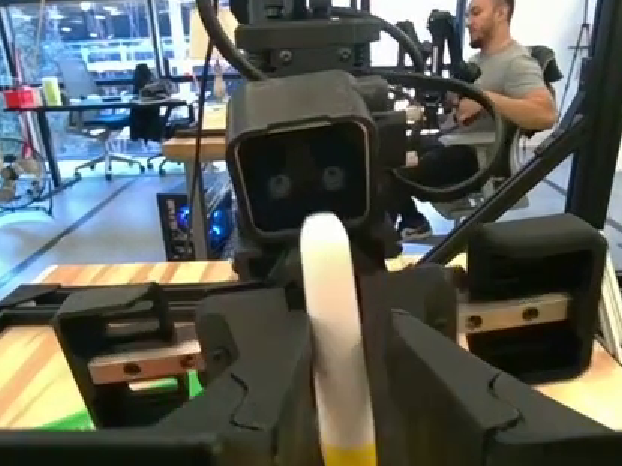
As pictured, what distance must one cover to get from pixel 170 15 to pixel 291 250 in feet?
14.859

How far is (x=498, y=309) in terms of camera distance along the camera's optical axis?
0.544 feet

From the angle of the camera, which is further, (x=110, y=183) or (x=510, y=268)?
(x=110, y=183)

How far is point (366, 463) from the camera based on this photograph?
10.6 centimetres

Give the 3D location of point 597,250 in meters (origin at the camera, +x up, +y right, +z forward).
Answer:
(-0.006, 0.090, 0.153)

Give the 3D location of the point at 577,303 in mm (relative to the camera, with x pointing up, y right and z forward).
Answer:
(-24, 90, 164)

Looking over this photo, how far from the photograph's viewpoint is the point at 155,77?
4.217m

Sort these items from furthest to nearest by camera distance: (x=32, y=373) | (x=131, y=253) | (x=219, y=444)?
1. (x=131, y=253)
2. (x=32, y=373)
3. (x=219, y=444)

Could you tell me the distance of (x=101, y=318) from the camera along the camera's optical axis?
166 millimetres

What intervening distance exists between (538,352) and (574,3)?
4.095 meters

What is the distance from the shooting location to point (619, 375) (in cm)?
48.3

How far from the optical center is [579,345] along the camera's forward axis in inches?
6.68

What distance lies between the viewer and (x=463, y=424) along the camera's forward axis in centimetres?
6.7

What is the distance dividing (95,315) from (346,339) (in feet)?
0.331

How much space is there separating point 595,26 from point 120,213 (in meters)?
3.605

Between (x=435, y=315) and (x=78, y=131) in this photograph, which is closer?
(x=435, y=315)

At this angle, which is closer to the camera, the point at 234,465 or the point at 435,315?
the point at 234,465

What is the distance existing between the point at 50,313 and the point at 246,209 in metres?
0.560

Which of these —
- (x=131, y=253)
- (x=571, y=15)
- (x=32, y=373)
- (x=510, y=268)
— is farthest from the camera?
(x=571, y=15)

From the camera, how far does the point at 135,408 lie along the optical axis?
184 mm

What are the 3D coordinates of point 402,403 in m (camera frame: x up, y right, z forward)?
(-0.033, 0.018, 0.094)

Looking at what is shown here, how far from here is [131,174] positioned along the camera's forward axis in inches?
181.19

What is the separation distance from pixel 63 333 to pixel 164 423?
11.8 cm
